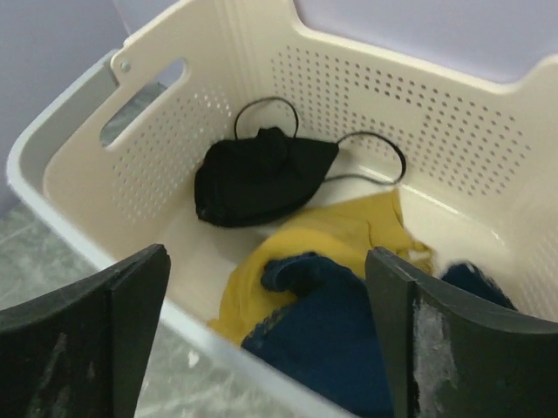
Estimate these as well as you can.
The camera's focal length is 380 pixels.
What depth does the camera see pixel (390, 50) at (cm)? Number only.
32.0
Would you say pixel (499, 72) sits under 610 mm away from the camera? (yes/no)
yes
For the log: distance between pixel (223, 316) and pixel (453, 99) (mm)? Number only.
276
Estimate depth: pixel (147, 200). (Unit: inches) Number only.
15.4
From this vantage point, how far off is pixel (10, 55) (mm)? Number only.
431
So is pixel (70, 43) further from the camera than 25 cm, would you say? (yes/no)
yes
